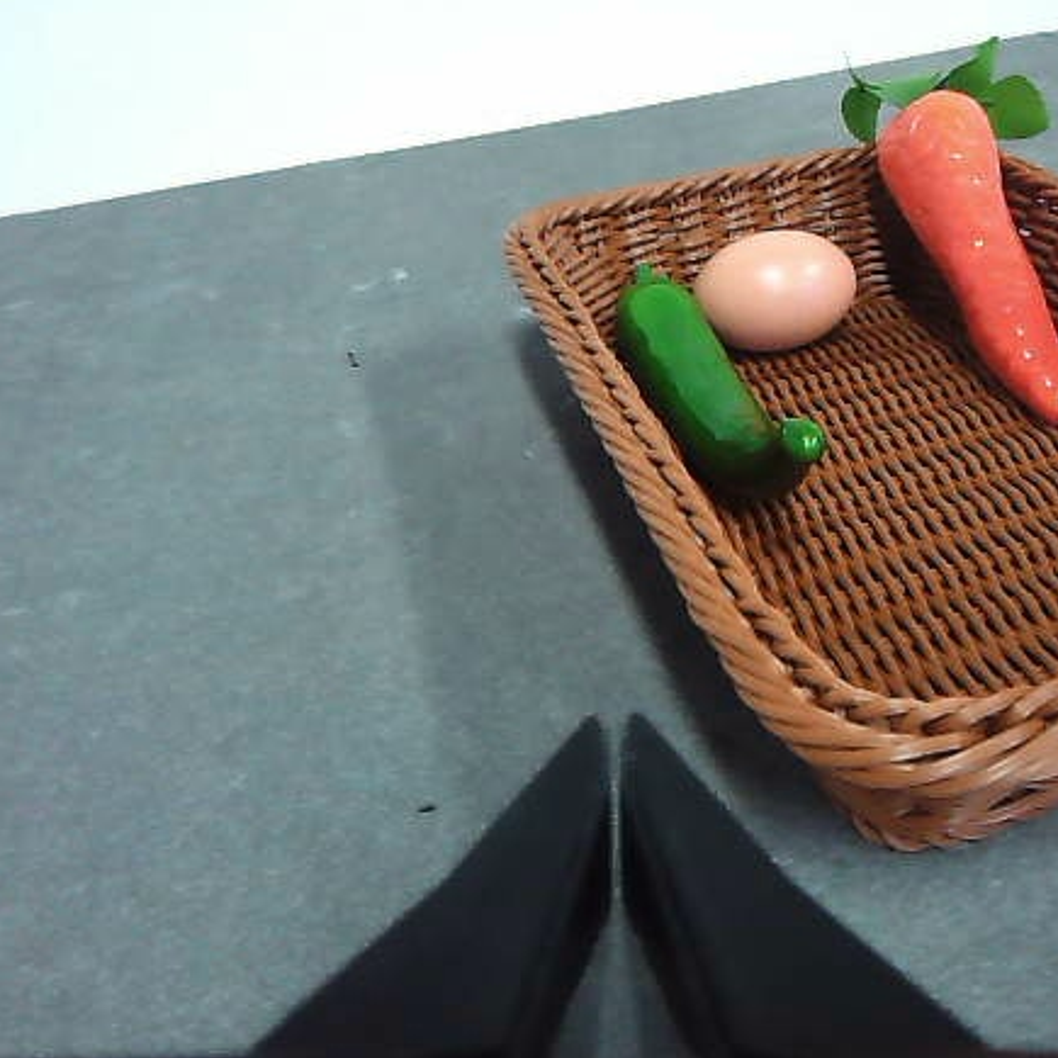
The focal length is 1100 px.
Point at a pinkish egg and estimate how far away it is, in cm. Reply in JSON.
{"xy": [774, 293], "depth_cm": 39.1}
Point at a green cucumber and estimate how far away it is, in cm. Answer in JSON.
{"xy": [701, 383], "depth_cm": 35.0}
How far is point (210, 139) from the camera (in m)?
0.682
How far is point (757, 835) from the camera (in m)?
0.254
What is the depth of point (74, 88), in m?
0.645
